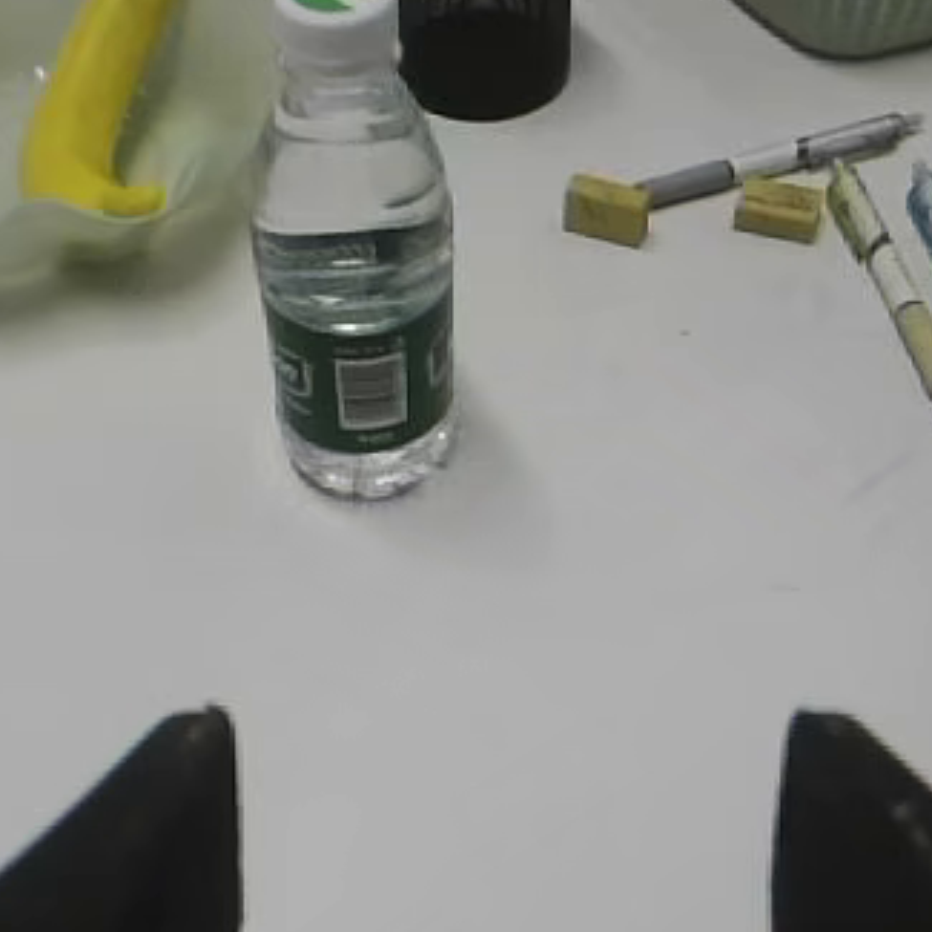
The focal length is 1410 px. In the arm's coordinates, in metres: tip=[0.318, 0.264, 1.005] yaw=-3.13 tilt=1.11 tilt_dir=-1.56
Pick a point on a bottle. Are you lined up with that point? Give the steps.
Bottle: pixel (351, 219)
Spot straight below the gripper: below the picture
Gap right in the picture: about -0.037 m
Gap up in the picture: about 0.242 m
Picture right, in the arm's axes = (cos(yaw), sin(yaw)) = (cos(-3.13), sin(-3.13)) = (-1.000, -0.012)
Picture up, in the arm's axes = (-sin(yaw), cos(yaw)) = (0.012, -1.000)
Move = gap right * picture right + gap up * picture up = -0.037 * (-1.000, -0.012) + 0.242 * (0.012, -1.000) = (0.040, -0.242) m
New position = tip + move = (0.318, 0.264) + (0.040, -0.242) = (0.358, 0.022) m
Distance to move = sqrt(0.040^2 + (-0.242)^2) = 0.245 m
Lined up (within 0.02 m)? 0.245 >= 0.02, so no
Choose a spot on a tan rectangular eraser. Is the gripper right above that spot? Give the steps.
Tan rectangular eraser: pixel (606, 210)
Spot straight below the gripper: below the picture
Gap right in the picture: about 0.046 m
Gap up in the picture: about 0.369 m
Picture right, in the arm's axes = (cos(yaw), sin(yaw)) = (cos(-3.13), sin(-3.13)) = (-1.000, -0.012)
Picture up, in the arm's axes = (-sin(yaw), cos(yaw)) = (0.012, -1.000)
Move = gap right * picture right + gap up * picture up = 0.046 * (-1.000, -0.012) + 0.369 * (0.012, -1.000) = (-0.042, -0.370) m
New position = tip + move = (0.318, 0.264) + (-0.042, -0.370) = (0.276, -0.106) m
Distance to move = sqrt((-0.042)^2 + (-0.370)^2) = 0.372 m
Lined up (within 0.02 m)? 0.372 >= 0.02, so no
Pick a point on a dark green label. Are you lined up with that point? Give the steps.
Dark green label: pixel (359, 397)
Spot straight below the gripper: below the picture
Gap right in the picture: about -0.037 m
Gap up in the picture: about 0.235 m
Picture right, in the arm's axes = (cos(yaw), sin(yaw)) = (cos(-3.13), sin(-3.13)) = (-1.000, -0.012)
Picture up, in the arm's axes = (-sin(yaw), cos(yaw)) = (0.012, -1.000)
Move = gap right * picture right + gap up * picture up = -0.037 * (-1.000, -0.012) + 0.235 * (0.012, -1.000) = (0.040, -0.235) m
New position = tip + move = (0.318, 0.264) + (0.040, -0.235) = (0.358, 0.029) m
Distance to move = sqrt(0.040^2 + (-0.235)^2) = 0.238 m
Lined up (within 0.02 m)? 0.238 >= 0.02, so no
